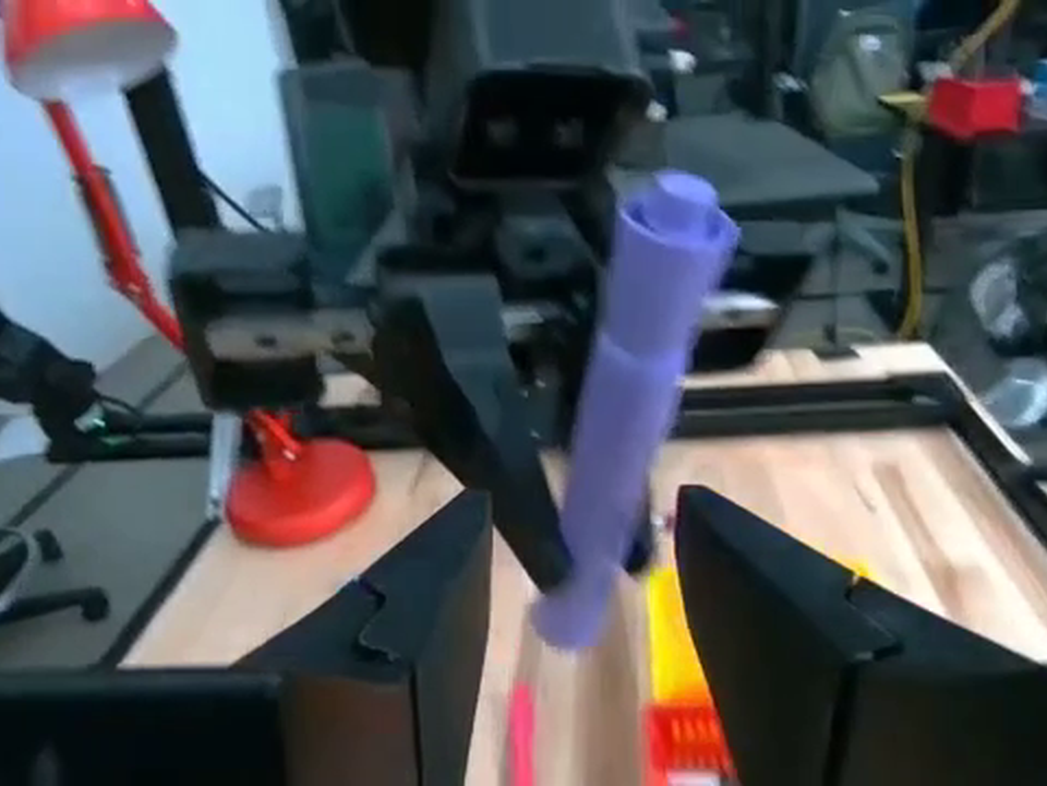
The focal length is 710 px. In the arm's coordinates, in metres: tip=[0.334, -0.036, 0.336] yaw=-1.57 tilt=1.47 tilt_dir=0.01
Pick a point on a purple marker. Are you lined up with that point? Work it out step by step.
Purple marker: at (677, 236)
Where the gripper would land if it went straight down: below the picture
Error right in the picture: about 0.018 m
Error up in the picture: about 0.020 m
Picture right, in the arm's axes = (cos(yaw), sin(yaw)) = (cos(-1.57), sin(-1.57)) = (0.001, -1.000)
Picture up, in the arm's axes = (-sin(yaw), cos(yaw)) = (1.000, 0.001)
Move = error right * picture right + error up * picture up = 0.018 * (0.001, -1.000) + 0.020 * (1.000, 0.001) = (0.020, -0.018) m
Goal = tip + move = (0.334, -0.036) + (0.020, -0.018) = (0.354, -0.054) m
Distance to move = sqrt(0.020^2 + (-0.018)^2) = 0.027 m
Lined up (within 0.02 m)? 0.027 >= 0.02, so no
